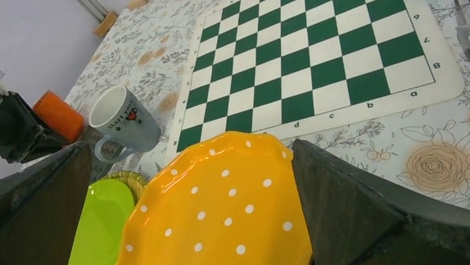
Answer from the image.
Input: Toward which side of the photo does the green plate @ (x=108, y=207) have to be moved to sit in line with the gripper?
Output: right
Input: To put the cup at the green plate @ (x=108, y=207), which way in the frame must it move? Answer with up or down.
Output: down
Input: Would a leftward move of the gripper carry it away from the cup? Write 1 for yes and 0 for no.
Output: 0
